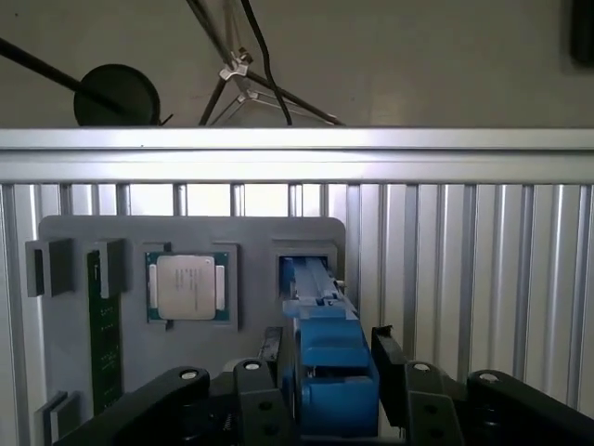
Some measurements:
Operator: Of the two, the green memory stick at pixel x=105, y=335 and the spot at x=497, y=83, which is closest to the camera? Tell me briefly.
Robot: The nearer one is the green memory stick at pixel x=105, y=335.
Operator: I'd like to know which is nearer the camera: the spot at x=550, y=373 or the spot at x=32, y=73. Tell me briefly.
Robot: The spot at x=550, y=373, it seems.
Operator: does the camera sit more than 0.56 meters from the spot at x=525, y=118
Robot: yep
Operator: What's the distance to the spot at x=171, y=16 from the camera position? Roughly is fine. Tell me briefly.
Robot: Roughly 1.02 meters.
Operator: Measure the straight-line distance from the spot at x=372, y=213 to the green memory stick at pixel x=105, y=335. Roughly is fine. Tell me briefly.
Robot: Looks like 0.19 meters.
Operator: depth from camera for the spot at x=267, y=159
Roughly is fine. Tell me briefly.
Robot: Depth: 0.25 meters.
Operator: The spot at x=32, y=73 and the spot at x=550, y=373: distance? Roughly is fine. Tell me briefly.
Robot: Looks like 1.34 meters.
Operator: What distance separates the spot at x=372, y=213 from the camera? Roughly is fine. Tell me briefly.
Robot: Around 0.25 meters.
